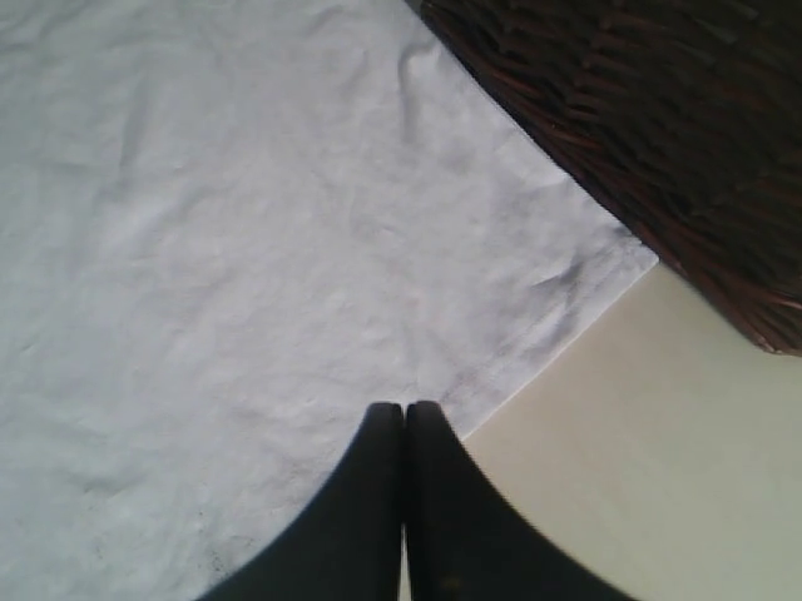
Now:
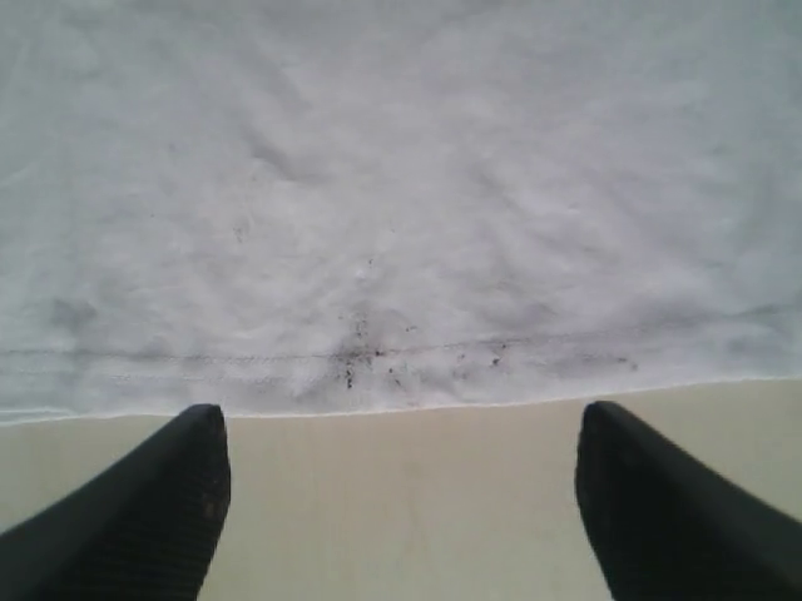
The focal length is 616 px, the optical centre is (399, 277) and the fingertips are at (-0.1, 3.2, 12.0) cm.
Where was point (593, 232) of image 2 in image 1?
[331, 407]
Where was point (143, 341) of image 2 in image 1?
out of view
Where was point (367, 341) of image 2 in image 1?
[225, 570]
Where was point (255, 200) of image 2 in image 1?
[98, 522]
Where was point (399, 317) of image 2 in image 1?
[239, 539]
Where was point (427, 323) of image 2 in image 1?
[259, 531]
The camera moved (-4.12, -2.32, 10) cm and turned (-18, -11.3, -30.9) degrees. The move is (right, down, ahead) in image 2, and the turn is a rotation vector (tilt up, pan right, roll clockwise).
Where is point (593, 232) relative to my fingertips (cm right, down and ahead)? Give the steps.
Same point in image 1: (331, 407)
Lens distortion: small
With the camera's turn undone = (331, 407) rotated by (18, 11.3, 30.9) degrees = (443, 199)
Disparity in x = 443 − 593 = -150 px
Pixels from centre = 443 − 399 = 44 px
Depth = (focal length × move right − pixels from centre × move ahead) / disparity = (616 × (-4.12) − 44 × 10) / (-150) = (-2537.92 − 440) / (-150) = -2977.92 / (-150) = 19.9 cm
Right of the camera = (x − centre x) × depth / focal length = (593 − 399) × 19.9 / 616 = 6.3 cm
Down from the camera = (y − centre y) × depth / focal length = (232 − 277) × 19.9 / 616 = -1.5 cm
Offset = (right, down, depth) − fingertips = (6.3, -1.5, 19.9) − (-0.1, 3.2, 12.0) = (6.4, -4.7, 7.9) cm
Would closing now pinch that exact spot? no
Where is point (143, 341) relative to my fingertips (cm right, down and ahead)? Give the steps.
Same point in image 1: out of view, so can't triangulate
Depth by eye ≈ 21.1 cm
Right of the camera = (x − centre x) × depth / focal length = (143 − 399) × 21.1 / 616 = -8.8 cm
Down from the camera = (y − centre y) × depth / focal length = (341 − 277) × 21.1 / 616 = 2.2 cm
Offset = (right, down, depth) − fingertips = (-8.8, 2.2, 21.1) − (-0.1, 3.2, 12.0) = (-8.7, -1.0, 9.1) cm
Would closing now pinch that exact spot? no
